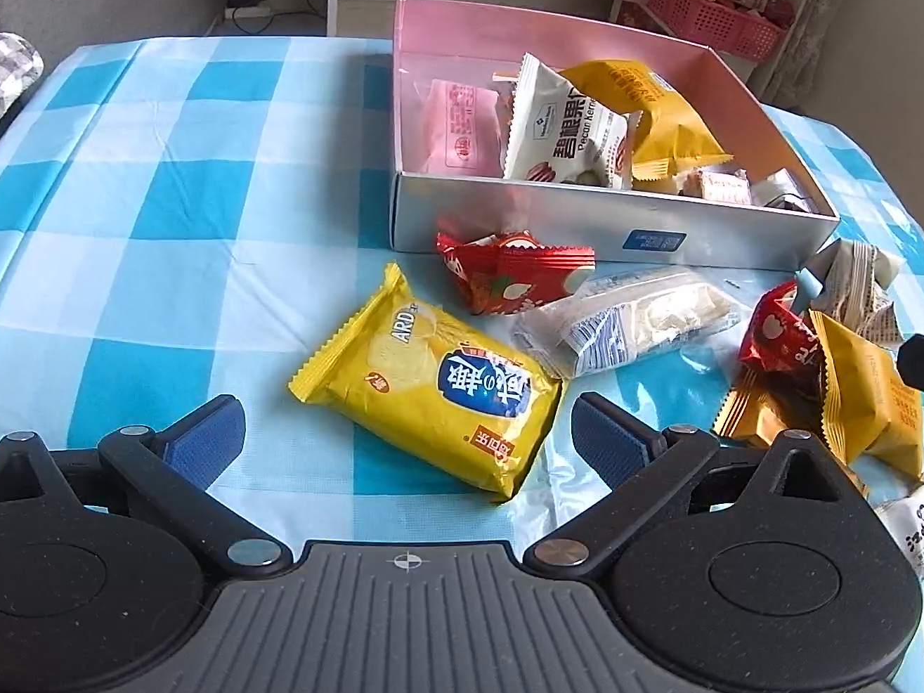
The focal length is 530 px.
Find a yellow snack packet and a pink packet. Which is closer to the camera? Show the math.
Yellow snack packet: pixel (462, 400), depth: about 17.4 cm
Pink packet: pixel (462, 118), depth: about 26.3 cm
Depths: 17.4 < 26.3
Closer: yellow snack packet
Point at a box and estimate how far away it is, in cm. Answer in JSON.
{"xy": [442, 39], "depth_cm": 34.8}
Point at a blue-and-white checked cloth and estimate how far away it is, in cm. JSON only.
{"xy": [176, 220], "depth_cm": 23.5}
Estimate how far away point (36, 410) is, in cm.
16.5
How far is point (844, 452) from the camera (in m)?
0.155
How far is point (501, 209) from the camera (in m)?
0.218
